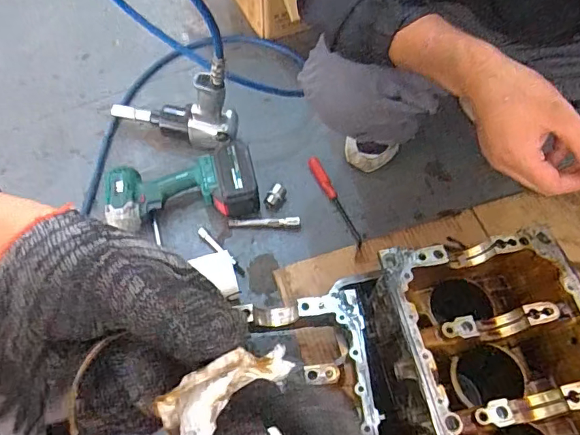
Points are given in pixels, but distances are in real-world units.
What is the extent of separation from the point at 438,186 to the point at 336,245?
0.24 m

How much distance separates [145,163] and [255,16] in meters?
0.43

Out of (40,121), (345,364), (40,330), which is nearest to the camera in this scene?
(40,330)

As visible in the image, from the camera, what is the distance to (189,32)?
3.720 feet

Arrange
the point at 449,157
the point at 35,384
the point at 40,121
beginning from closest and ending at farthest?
the point at 35,384 → the point at 449,157 → the point at 40,121

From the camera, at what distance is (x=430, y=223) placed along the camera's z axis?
868 millimetres

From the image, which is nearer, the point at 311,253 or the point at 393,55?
the point at 393,55

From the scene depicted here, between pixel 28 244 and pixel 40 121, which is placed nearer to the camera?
pixel 28 244

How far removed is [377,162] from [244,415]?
2.528 feet

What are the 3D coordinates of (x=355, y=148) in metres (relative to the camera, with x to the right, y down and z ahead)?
(0.126, -0.133, 0.930)

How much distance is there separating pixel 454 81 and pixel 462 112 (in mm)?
461

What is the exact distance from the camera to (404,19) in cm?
49.3

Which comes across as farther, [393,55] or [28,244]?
[393,55]

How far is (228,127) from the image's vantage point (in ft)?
2.97

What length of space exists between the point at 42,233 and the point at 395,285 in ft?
1.42

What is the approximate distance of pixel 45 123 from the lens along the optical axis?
1.02m

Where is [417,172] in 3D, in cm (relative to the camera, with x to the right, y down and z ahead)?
(24.5, -8.6, 92.7)

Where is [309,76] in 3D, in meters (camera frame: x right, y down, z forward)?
(0.024, -0.173, 0.593)

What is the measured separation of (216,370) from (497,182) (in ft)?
2.73

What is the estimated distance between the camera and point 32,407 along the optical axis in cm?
55.4

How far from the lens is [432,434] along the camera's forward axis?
0.53 meters

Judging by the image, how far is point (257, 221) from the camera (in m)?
0.86

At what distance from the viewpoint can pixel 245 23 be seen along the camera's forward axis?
1.13 meters
